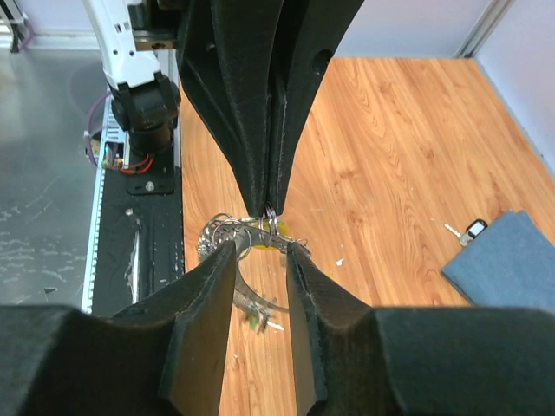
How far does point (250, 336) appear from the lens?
0.44m

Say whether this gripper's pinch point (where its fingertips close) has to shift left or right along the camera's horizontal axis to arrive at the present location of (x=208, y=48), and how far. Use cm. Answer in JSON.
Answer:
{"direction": "left", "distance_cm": 2.0}

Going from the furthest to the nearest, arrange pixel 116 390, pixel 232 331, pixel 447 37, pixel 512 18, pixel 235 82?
1. pixel 447 37
2. pixel 512 18
3. pixel 232 331
4. pixel 235 82
5. pixel 116 390

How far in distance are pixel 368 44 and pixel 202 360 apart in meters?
0.89

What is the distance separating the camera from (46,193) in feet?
1.65

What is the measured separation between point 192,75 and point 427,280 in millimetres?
484

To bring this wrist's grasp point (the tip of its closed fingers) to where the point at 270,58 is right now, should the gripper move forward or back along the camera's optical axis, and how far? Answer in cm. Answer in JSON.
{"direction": "back", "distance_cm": 3.8}

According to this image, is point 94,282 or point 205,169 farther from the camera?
point 205,169

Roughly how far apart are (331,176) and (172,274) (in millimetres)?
309

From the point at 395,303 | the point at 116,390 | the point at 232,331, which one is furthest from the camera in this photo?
the point at 395,303

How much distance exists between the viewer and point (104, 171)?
53.3cm

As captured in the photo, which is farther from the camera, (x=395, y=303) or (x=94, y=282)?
(x=395, y=303)

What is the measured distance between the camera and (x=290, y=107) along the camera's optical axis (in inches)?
5.12

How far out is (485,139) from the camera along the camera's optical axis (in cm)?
69.4

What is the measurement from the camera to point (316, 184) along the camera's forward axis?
22.79 inches

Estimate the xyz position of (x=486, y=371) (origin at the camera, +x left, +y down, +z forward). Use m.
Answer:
(-0.019, 0.015, 0.030)

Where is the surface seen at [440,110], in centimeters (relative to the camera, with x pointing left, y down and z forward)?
(-35.6, -20.5, 72.1)

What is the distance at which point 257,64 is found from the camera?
111 mm

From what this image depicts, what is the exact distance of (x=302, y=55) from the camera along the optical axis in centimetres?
11.4

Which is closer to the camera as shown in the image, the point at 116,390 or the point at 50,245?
the point at 116,390

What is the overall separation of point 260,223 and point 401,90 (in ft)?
2.25

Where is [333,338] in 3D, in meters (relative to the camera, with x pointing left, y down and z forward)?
(-0.008, 0.017, 0.043)

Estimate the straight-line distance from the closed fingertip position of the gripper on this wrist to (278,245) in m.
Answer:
0.03

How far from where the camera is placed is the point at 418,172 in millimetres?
622

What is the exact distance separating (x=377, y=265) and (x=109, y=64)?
0.46 m

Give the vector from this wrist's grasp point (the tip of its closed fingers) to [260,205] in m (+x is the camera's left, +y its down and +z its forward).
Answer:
(0.000, -0.020, 0.011)

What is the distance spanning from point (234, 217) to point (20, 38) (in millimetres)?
565
